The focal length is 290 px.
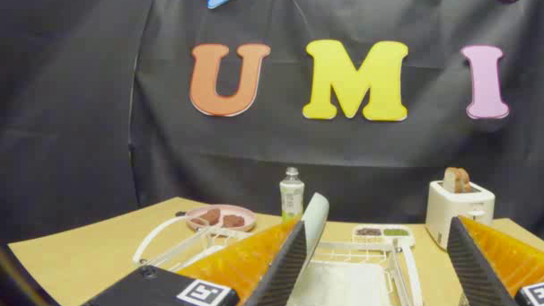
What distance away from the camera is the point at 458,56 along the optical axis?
780mm

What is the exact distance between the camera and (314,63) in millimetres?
958

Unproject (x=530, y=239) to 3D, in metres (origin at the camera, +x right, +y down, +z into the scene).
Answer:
(0.607, 0.299, 0.487)

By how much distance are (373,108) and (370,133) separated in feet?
0.321

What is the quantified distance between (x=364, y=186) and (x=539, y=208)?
0.668 meters

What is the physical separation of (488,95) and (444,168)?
0.332m

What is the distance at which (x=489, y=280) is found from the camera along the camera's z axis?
67 mm

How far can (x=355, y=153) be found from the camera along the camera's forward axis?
0.928 m

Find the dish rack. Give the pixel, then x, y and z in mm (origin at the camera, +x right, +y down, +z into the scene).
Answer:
[373, 291], at (146, 283, 429)

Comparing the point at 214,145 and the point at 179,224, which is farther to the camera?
the point at 214,145

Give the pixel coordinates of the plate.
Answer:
(315,225)

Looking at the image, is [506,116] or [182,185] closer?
[506,116]

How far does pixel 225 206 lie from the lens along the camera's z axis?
3.144 ft

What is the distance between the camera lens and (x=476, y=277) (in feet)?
0.259

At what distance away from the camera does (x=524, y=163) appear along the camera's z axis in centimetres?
71.4

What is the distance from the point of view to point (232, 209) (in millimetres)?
946

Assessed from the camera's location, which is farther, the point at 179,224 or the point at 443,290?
the point at 179,224

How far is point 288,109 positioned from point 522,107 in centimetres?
84.3

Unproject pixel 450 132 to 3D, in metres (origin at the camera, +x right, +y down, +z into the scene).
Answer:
(0.573, -0.066, 0.810)
